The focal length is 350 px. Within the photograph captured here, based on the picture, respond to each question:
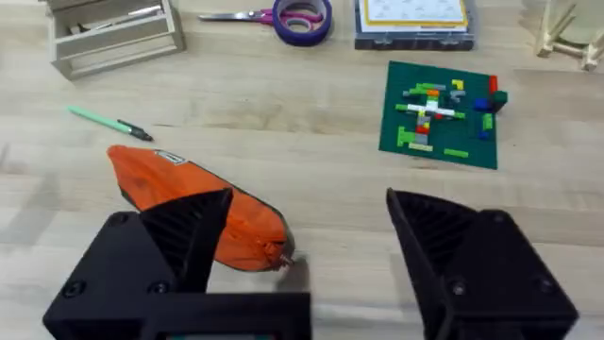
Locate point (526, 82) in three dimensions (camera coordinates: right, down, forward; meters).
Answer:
(0.341, -0.128, 0.534)

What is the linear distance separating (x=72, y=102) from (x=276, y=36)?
0.33m

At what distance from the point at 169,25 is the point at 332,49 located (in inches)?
10.13

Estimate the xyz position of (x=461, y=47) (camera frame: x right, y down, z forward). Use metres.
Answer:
(0.248, -0.188, 0.554)

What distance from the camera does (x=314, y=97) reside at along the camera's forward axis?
0.52 meters

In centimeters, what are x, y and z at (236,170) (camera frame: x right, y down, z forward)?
(-9.6, 0.8, 47.3)

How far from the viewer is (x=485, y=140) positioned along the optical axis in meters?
0.48

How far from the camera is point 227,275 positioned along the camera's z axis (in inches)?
16.44

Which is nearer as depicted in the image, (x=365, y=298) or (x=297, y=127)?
(x=365, y=298)

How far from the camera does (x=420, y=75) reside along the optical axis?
0.54 metres

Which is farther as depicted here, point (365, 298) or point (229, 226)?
point (365, 298)

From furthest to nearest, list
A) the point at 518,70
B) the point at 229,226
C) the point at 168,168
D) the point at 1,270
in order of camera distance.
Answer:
the point at 518,70 > the point at 1,270 > the point at 168,168 > the point at 229,226

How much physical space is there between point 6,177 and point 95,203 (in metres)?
0.14

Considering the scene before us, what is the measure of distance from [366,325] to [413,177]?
198mm

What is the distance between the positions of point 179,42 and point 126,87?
4.24 inches

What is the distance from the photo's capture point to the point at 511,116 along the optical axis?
50.8cm

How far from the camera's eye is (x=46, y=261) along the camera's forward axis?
1.393 ft

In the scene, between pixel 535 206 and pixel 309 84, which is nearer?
pixel 535 206

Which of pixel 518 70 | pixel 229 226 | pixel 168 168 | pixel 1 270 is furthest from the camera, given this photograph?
pixel 518 70

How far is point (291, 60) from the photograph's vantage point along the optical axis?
1.818 feet

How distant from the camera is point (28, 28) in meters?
0.59

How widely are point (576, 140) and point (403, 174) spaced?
0.26 metres

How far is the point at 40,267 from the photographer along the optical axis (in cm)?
42.2
